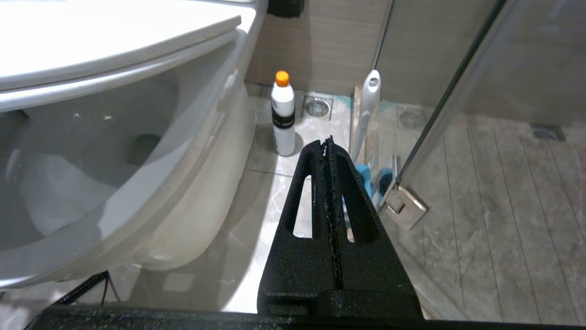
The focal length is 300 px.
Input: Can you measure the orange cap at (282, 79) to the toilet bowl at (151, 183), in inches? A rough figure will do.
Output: 16 inches.
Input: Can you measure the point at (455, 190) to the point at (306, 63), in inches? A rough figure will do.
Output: 25 inches.
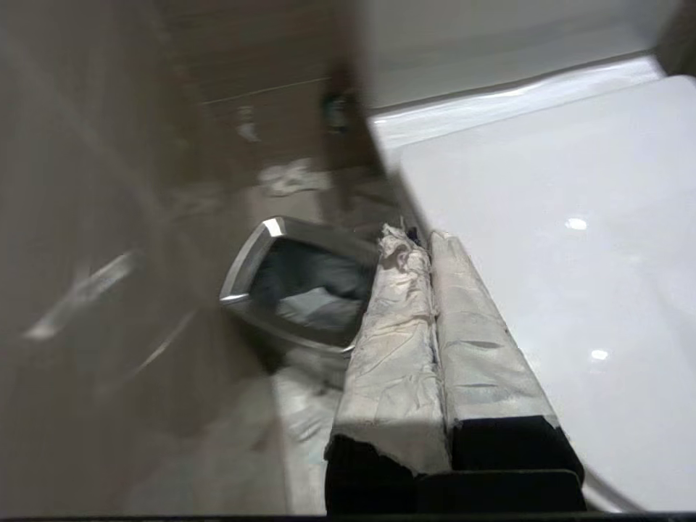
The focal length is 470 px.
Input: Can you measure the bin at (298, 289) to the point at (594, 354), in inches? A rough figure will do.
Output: 21 inches.
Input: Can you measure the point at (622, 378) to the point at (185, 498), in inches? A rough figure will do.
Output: 17 inches.
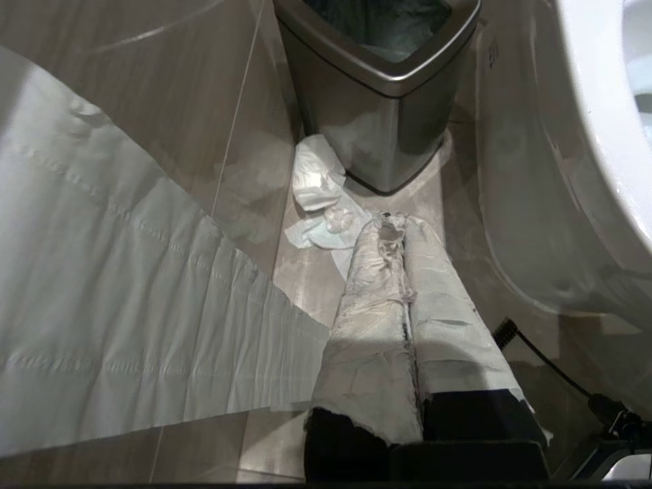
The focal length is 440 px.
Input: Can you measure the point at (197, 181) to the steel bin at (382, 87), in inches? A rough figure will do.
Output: 9 inches.
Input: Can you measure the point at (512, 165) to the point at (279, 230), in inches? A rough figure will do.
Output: 15 inches.
